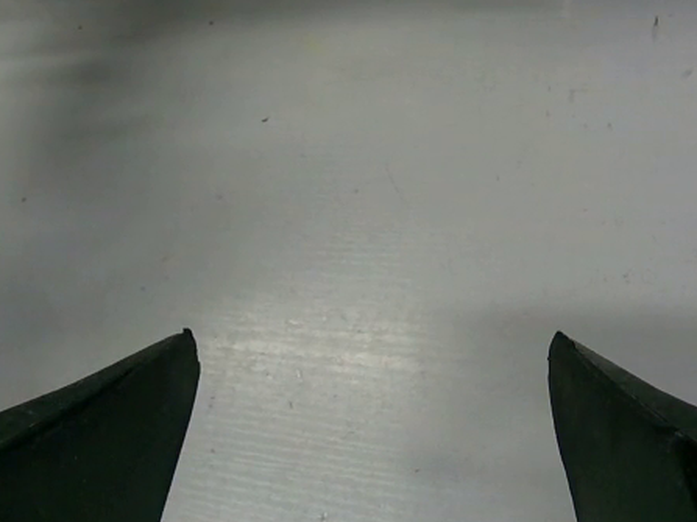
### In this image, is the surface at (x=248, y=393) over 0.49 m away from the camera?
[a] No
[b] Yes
a

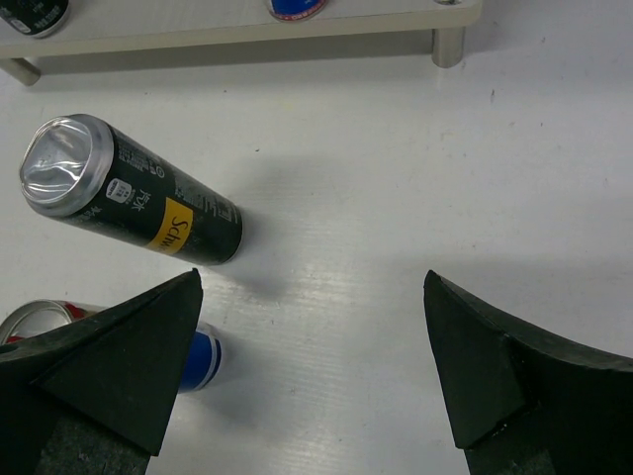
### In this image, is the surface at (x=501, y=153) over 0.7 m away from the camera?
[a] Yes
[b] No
b

